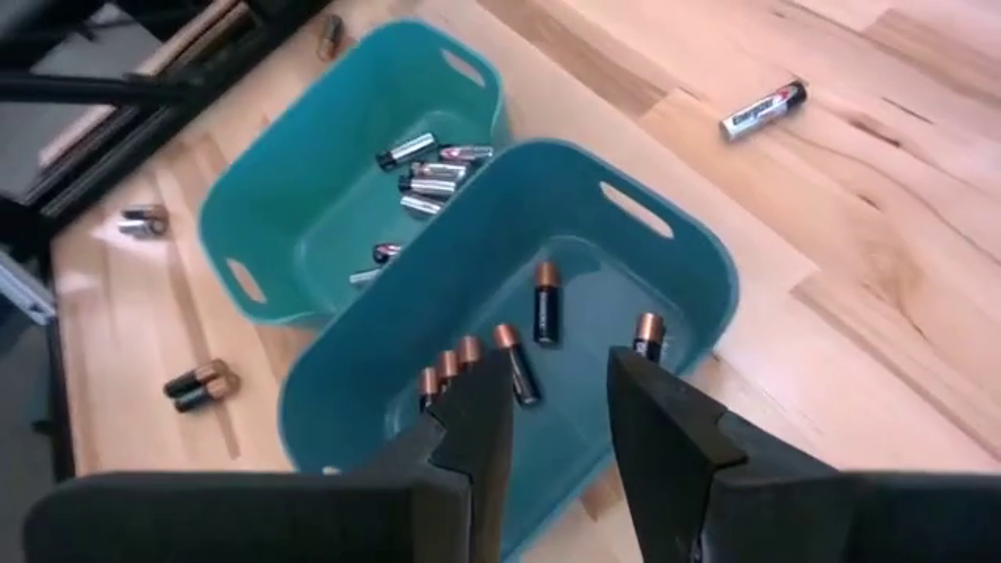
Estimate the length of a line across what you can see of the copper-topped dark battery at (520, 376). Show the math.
True size ~ 4.9 cm
Edge pixels: (502, 324), (531, 405)
Size in pixels = sqrt((531 - 502)**2 + (405 - 324)**2) = 86 px
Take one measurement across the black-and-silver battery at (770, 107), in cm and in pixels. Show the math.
True size ~ 5.2 cm
Edge pixels: (723, 133), (805, 89)
Size in pixels = sqrt((805 - 723)**2 + (133 - 89)**2) = 93 px
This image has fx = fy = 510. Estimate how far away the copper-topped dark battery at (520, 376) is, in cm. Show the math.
Distance from the camera = focal length * true size / size in pixels = 510 * 4.9 / 86 = 29.1 cm
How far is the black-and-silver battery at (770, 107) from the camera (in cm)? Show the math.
Distance from the camera = focal length * true size / size in pixels = 510 * 5.2 / 93 = 28.5 cm
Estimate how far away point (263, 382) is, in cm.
36.7
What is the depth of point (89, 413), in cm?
42.0
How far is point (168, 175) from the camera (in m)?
0.523
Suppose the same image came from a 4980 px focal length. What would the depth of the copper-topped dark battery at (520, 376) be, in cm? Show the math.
Distance from the camera = focal length * true size / size in pixels = 4980 * 4.9 / 86 = 283.7 cm
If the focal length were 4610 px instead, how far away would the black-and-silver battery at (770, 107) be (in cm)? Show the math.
Distance from the camera = focal length * true size / size in pixels = 4610 * 5.2 / 93 = 257.8 cm
